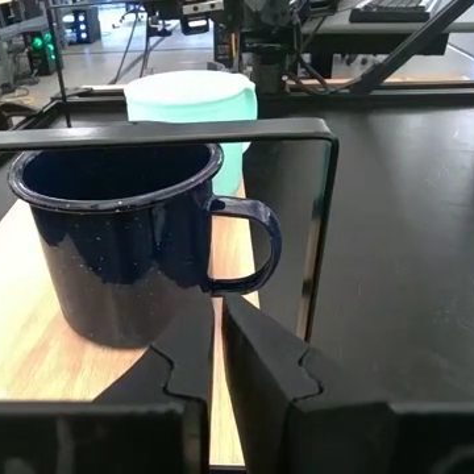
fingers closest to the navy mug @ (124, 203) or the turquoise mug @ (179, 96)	The navy mug.
